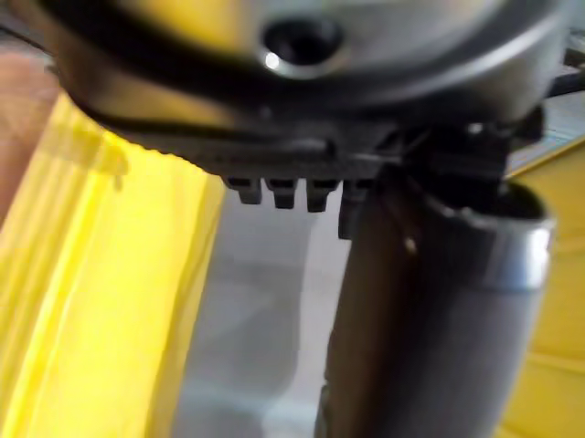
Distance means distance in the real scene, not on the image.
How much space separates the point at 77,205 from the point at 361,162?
0.652ft

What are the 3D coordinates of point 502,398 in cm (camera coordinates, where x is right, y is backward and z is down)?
(3.6, -5.0, 3.0)

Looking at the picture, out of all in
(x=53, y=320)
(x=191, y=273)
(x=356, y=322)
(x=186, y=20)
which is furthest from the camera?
(x=191, y=273)

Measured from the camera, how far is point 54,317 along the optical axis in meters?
0.167

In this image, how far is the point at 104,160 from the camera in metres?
0.186

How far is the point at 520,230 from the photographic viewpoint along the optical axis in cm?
4.2

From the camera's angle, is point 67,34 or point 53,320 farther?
point 53,320

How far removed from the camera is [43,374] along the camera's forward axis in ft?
0.528

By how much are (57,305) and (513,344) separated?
226 mm

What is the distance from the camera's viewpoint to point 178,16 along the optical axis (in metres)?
0.038

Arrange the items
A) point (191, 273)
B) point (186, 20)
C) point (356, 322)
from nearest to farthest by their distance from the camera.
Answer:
1. point (186, 20)
2. point (356, 322)
3. point (191, 273)

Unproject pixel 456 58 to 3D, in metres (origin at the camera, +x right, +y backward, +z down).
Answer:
(0.023, -0.041, -0.027)

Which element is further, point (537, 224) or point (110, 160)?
point (110, 160)

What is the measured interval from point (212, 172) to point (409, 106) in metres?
0.050

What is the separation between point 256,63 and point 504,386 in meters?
0.069

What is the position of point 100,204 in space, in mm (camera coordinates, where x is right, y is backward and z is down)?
(-137, -183, -20)

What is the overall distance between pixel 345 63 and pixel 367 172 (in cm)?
2.8

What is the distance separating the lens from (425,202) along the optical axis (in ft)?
0.153

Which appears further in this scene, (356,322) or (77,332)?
(77,332)

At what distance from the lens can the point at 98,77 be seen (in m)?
0.044

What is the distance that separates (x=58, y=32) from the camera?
40 mm

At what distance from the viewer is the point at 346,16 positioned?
3.8 cm
